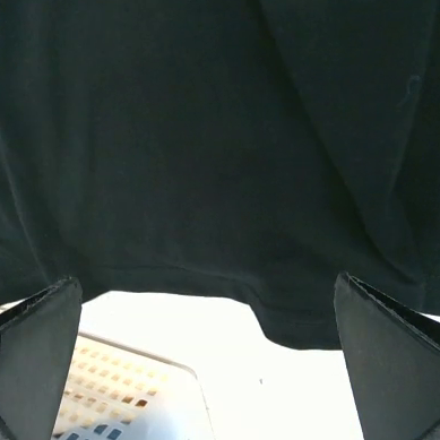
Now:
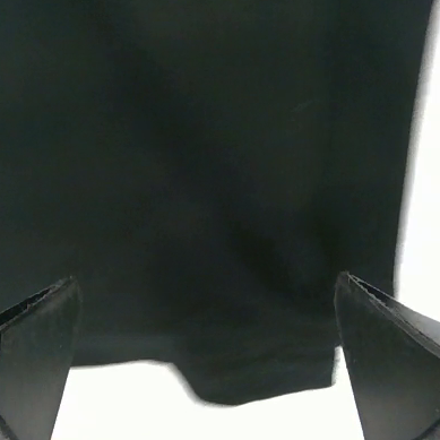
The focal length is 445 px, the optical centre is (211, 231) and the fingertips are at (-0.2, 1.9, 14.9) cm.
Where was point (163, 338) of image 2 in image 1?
[246, 279]
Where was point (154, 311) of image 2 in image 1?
[240, 254]
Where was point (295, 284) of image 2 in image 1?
[383, 248]
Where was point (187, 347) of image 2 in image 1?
[264, 292]
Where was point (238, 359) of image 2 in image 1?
[308, 309]
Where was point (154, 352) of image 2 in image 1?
[235, 291]
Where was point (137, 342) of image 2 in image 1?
[223, 280]
